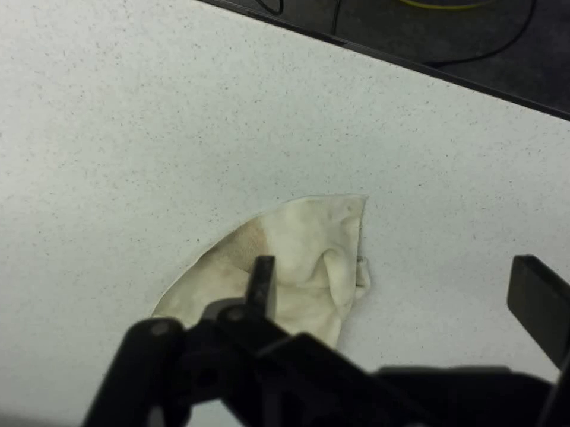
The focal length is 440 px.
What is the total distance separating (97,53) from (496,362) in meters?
0.618

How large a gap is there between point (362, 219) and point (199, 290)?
21.9cm

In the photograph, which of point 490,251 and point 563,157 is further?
point 490,251

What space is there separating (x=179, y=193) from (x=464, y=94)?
1.055 feet

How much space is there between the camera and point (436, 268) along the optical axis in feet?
1.726

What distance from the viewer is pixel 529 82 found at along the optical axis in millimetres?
1202

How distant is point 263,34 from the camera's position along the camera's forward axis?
417 mm

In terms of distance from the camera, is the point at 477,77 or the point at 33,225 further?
the point at 477,77

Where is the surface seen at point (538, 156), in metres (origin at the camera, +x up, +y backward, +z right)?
(0.063, -0.465, 0.278)

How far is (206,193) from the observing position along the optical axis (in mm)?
492

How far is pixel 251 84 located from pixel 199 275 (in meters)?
0.239

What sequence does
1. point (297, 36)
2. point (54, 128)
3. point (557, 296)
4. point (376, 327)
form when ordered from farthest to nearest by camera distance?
point (376, 327)
point (54, 128)
point (297, 36)
point (557, 296)

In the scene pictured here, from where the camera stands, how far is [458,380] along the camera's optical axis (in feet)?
0.299

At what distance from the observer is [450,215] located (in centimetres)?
49.6

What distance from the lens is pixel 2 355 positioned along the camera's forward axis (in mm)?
596

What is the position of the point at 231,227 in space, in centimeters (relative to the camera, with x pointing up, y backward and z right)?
(-1.6, -51.0, -6.1)

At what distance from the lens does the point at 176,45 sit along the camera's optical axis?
424 millimetres

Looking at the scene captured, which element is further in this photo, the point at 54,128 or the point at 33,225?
the point at 33,225

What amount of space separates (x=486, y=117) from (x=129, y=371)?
0.449 meters

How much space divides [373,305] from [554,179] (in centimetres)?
25.6

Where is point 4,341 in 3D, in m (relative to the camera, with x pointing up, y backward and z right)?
(-0.167, -0.586, -0.364)

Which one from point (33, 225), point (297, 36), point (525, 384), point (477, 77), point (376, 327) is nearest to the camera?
point (525, 384)

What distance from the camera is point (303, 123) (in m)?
0.454
